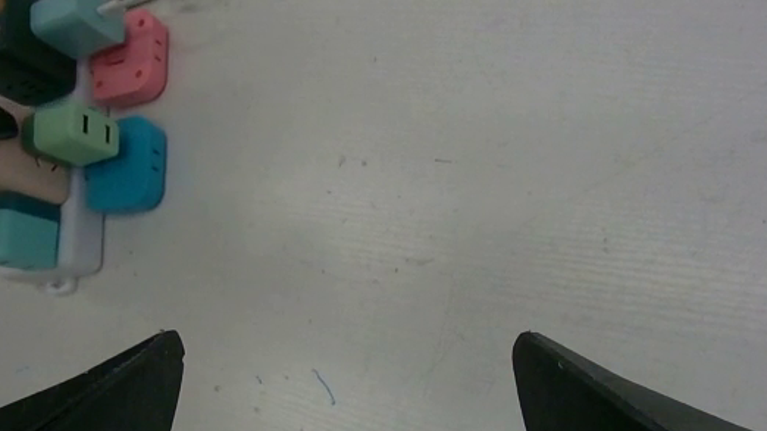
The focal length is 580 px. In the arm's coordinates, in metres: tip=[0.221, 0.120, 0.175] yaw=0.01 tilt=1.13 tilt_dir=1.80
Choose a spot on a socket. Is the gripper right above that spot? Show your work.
Socket: pixel (90, 241)
Where the gripper would land: (484, 372)
Offset right in the picture ~ -0.271 m
Offset up in the picture ~ 0.094 m
Picture right, in the arm's axes = (cos(yaw), sin(yaw)) = (cos(0.01), sin(0.01)) = (1.000, 0.010)
Picture up, in the arm's axes = (-sin(yaw), cos(yaw)) = (-0.010, 1.000)
Move = offset right * picture right + offset up * picture up = -0.271 * (1.000, 0.010) + 0.094 * (-0.010, 1.000) = (-0.272, 0.091) m
Target = tip + move = (0.221, 0.120) + (-0.272, 0.091) = (-0.051, 0.211) m
Length of the move = sqrt((-0.272)**2 + 0.091**2) = 0.287 m
Lined up (within 0.02 m)? 0.287 >= 0.02, so no
